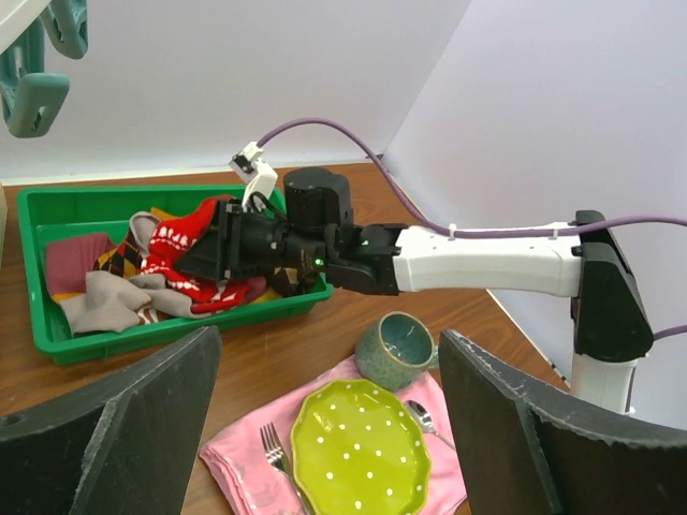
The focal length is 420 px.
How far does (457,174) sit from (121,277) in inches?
29.36

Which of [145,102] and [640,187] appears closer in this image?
[145,102]

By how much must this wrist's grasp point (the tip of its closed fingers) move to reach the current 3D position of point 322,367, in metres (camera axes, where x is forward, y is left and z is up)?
(0.465, 0.033, -0.131)

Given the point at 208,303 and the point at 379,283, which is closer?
the point at 379,283

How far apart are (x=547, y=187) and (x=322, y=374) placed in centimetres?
58.4

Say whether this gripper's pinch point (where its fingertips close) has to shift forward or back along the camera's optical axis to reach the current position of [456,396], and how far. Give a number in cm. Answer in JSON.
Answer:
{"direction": "back", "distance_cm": 2.7}

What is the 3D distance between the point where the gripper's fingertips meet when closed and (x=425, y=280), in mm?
298

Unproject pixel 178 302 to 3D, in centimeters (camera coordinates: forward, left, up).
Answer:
(49.9, 20.5, -4.9)

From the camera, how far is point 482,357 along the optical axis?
0.106 meters

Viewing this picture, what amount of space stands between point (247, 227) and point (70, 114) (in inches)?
13.60

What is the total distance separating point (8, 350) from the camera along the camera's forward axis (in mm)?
459

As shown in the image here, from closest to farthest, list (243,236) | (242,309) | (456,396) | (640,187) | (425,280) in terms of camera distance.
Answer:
(456,396) → (425,280) → (243,236) → (242,309) → (640,187)

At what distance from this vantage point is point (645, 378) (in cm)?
77.4

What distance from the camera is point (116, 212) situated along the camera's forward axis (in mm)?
610

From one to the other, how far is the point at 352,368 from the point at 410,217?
1.500 feet

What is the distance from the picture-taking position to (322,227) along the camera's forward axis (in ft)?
1.492

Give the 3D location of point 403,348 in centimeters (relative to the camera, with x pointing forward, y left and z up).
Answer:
(65.5, -8.2, -13.6)

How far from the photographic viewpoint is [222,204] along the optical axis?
0.486 m

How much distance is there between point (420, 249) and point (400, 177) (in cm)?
72.5

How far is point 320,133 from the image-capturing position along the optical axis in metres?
0.920

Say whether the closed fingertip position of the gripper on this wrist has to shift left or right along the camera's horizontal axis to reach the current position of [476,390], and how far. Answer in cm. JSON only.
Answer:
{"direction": "right", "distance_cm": 4.0}

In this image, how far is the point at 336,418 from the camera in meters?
0.557

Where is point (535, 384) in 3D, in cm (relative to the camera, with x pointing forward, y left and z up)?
(8.9, -4.0, -2.6)

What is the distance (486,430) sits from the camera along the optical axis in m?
0.096

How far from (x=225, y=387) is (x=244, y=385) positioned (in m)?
0.024

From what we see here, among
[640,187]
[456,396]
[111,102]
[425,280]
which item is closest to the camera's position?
[456,396]
